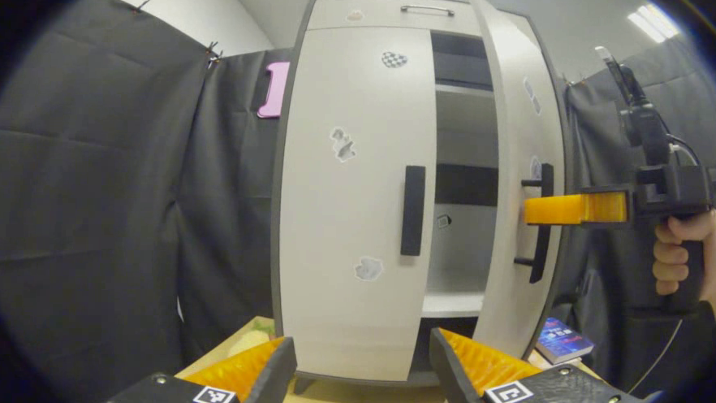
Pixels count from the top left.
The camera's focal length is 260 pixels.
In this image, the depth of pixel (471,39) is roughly 15.9 inches.
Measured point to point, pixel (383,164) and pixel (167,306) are 38.9 inches apart.
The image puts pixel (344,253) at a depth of 16.4 inches.
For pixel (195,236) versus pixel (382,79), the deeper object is pixel (195,236).
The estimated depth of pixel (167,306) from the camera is 28.4 inches.
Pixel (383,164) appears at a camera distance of 16.1 inches.
